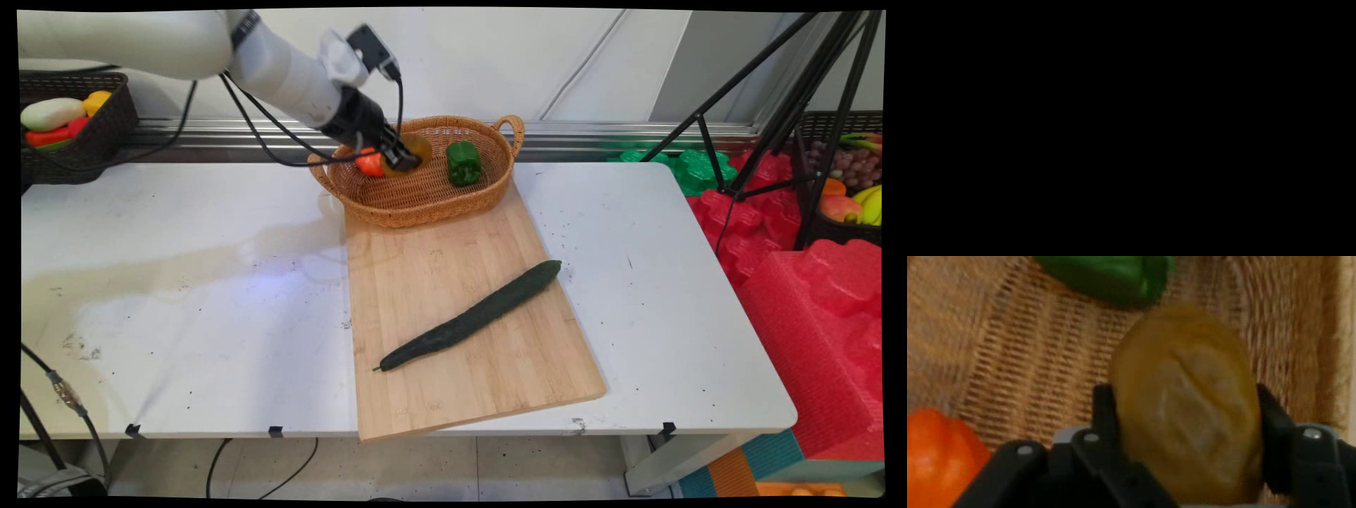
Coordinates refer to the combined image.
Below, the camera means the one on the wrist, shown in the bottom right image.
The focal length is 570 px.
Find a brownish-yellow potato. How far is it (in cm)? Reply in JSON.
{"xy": [1188, 405], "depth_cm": 15.3}
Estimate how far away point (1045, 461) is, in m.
0.133
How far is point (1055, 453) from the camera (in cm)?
13.9
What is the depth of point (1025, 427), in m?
0.357
